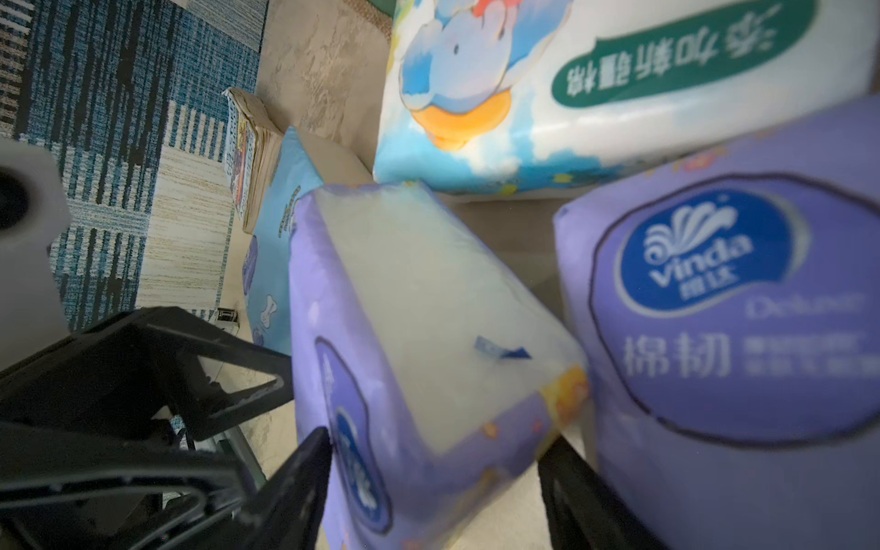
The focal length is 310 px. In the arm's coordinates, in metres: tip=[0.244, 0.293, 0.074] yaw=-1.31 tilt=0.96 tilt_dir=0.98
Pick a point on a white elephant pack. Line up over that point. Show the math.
White elephant pack: at (539, 94)
Where the gripper would land: (436, 448)
Offset right in the picture ≈ 0.040 m
Offset up in the picture ≈ 0.094 m
Picture right, in the arm's axes = (cos(yaw), sin(yaw)) = (cos(-1.31), sin(-1.31)) = (0.258, -0.966)
Picture up, in the arm's axes = (-sin(yaw), cos(yaw)) = (0.966, 0.258)
Move = offset right × picture right + offset up × picture up = 0.040 × (0.258, -0.966) + 0.094 × (0.966, 0.258) = (0.101, -0.014) m
Target = tip + move = (0.244, 0.293) + (0.101, -0.014) = (0.345, 0.279) m
Length of the move = √(0.101² + (-0.014)²) = 0.102 m
Lined up already (within 0.02 m)? 0.102 ≥ 0.02, so no
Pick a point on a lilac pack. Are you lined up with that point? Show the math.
Lilac pack: at (719, 256)
Where the gripper would land: (436, 448)
Offset right in the picture ≈ 0.071 m
Offset up in the picture ≈ 0.045 m
Picture right, in the arm's axes = (cos(yaw), sin(yaw)) = (cos(-1.31), sin(-1.31)) = (0.258, -0.966)
Picture up, in the arm's axes = (-sin(yaw), cos(yaw)) = (0.966, 0.258)
Move = offset right × picture right + offset up × picture up = 0.071 × (0.258, -0.966) + 0.045 × (0.966, 0.258) = (0.062, -0.057) m
Target = tip + move = (0.244, 0.293) + (0.062, -0.057) = (0.306, 0.236) m
Length of the move = √(0.062² + (-0.057)²) = 0.084 m
Lined up (within 0.02 m)? 0.084 ≥ 0.02, so no
